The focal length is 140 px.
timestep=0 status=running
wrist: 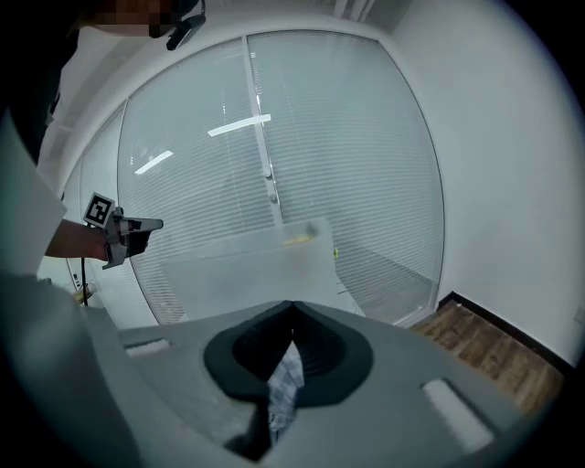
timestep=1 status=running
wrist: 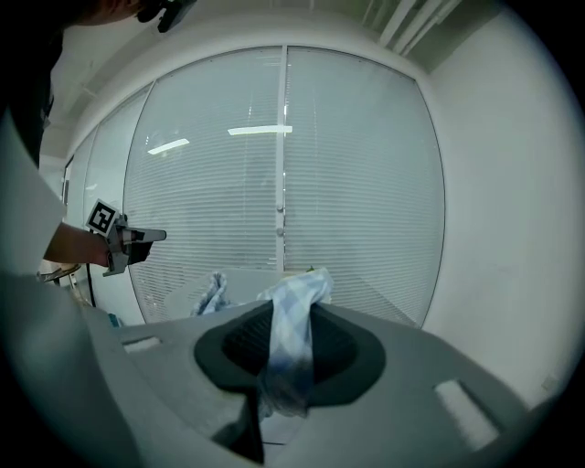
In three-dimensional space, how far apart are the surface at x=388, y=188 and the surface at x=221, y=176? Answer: 85.2 centimeters
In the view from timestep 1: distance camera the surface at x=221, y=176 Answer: 60.5 centimeters
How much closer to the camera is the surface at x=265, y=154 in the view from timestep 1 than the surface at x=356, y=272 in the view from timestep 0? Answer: 9.3 centimeters
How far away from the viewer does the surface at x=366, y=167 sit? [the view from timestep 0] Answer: 61.1 centimeters
